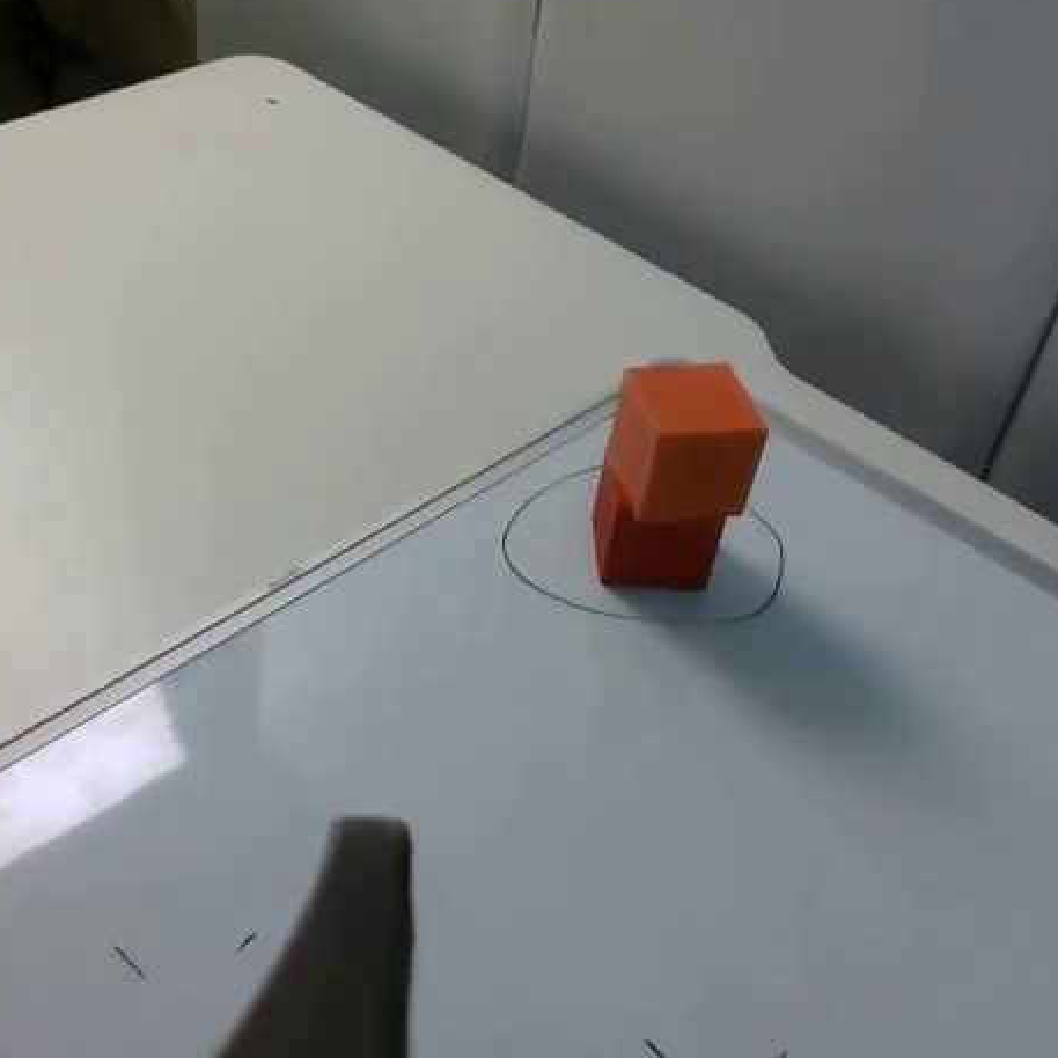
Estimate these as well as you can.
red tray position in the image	no red tray in view
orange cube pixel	688,438
